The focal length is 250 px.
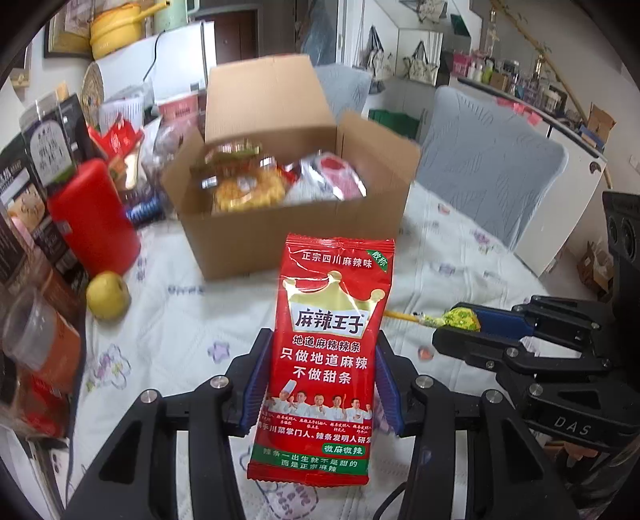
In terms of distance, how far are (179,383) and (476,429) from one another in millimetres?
220

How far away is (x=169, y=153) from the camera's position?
322 mm

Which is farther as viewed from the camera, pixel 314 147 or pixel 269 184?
pixel 314 147

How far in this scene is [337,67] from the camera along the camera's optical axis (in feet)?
2.008

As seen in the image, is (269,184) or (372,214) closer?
(372,214)

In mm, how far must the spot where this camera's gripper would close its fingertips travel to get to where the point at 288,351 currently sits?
28

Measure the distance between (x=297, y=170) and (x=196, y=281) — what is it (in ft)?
0.704

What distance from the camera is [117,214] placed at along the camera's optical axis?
0.231m

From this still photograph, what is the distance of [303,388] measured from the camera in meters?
0.098

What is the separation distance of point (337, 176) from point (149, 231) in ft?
0.981

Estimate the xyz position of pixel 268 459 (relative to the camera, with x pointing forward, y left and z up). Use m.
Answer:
(0.081, 0.022, -0.080)

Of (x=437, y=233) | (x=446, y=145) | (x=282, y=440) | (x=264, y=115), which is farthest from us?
(x=446, y=145)

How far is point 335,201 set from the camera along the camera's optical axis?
0.212 meters

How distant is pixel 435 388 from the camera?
7.1cm

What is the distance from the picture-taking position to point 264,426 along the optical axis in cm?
8.9

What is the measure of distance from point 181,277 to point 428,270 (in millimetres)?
290

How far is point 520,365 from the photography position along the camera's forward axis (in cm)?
7.7

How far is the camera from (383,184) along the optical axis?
0.291 m

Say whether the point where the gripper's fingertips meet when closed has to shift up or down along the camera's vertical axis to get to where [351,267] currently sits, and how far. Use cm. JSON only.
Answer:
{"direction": "up", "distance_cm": 3.6}

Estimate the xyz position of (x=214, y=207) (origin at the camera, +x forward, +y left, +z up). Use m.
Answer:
(0.258, 0.120, 0.074)

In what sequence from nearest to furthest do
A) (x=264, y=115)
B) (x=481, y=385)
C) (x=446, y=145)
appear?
(x=481, y=385) < (x=264, y=115) < (x=446, y=145)

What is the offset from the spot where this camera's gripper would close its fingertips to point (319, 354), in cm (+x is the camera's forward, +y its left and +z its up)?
(-2.5, 0.0, -0.3)

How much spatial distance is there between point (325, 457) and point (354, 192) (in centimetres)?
30.8

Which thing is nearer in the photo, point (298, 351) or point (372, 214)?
point (298, 351)

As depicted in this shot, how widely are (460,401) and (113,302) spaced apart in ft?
1.006

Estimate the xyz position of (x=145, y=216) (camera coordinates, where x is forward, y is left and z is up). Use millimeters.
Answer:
(331, 290, 92)

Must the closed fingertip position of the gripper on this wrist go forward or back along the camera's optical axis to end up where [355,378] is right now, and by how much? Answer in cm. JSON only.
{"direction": "back", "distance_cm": 3.1}
